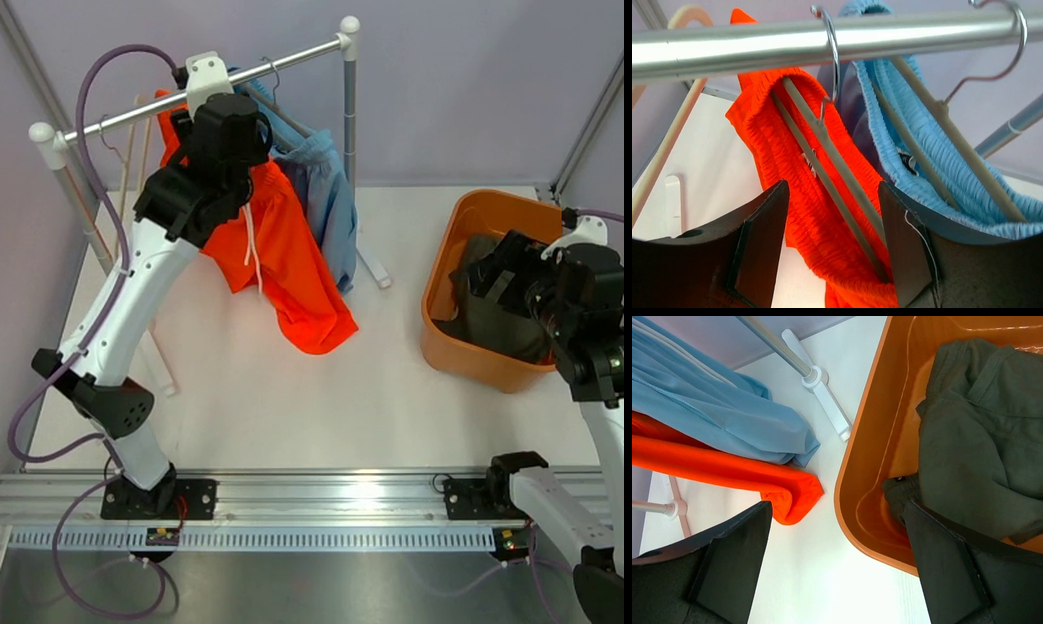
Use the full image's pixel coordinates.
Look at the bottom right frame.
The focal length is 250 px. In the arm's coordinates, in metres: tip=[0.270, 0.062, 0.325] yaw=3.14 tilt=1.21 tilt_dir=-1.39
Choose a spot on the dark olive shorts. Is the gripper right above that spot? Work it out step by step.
Dark olive shorts: at (979, 431)
Going straight down, the gripper lands at: (921, 532)
Offset right in the picture ≈ 0.097 m
Offset up in the picture ≈ 0.103 m
Picture right, in the arm's axes = (cos(yaw), sin(yaw)) = (cos(3.14), sin(3.14)) = (-1.000, 0.002)
Picture up, in the arm's axes = (-sin(yaw), cos(yaw)) = (-0.002, -1.000)
Move = offset right · picture right + offset up · picture up = 0.097 · (-1.000, 0.002) + 0.103 · (-0.002, -1.000) = (-0.097, -0.103) m
New position = tip + move = (0.270, 0.062) + (-0.097, -0.103) = (0.173, -0.041) m
Length of the move = √((-0.097)² + (-0.103)²) = 0.141 m
Lined up (within 0.02 m)? 0.141 ≥ 0.02, so no
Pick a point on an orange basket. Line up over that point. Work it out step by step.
Orange basket: at (869, 444)
Going straight down, the gripper lands at: (921, 532)
Offset right in the picture ≈ -0.041 m
Offset up in the picture ≈ 0.118 m
Picture right, in the arm's axes = (cos(yaw), sin(yaw)) = (cos(3.14), sin(3.14)) = (-1.000, 0.002)
Picture up, in the arm's axes = (-sin(yaw), cos(yaw)) = (-0.002, -1.000)
Move = offset right · picture right + offset up · picture up = -0.041 · (-1.000, 0.002) + 0.118 · (-0.002, -1.000) = (0.041, -0.118) m
New position = tip + move = (0.270, 0.062) + (0.041, -0.118) = (0.311, -0.056) m
Length of the move = √(0.041² + (-0.118)²) = 0.125 m
Lined up to begin with (within 0.02 m)? 0.125 ≥ 0.02, so no
